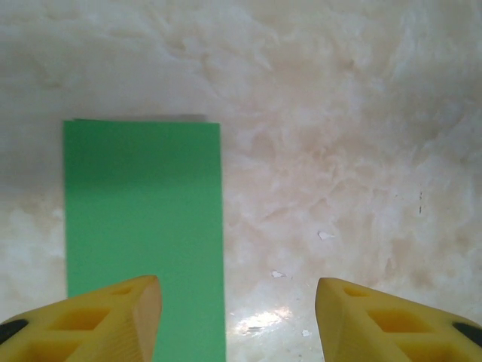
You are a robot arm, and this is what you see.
Q1. Which side should I shove the green paper seen at column 144, row 199 from, left or right, so it slides out of the frame across the more distant side edge?
A1. Left.

Q2. To group a napkin with the green paper seen at column 144, row 199, which side of the photo, right or left, should it be placed on?
A2. Left.

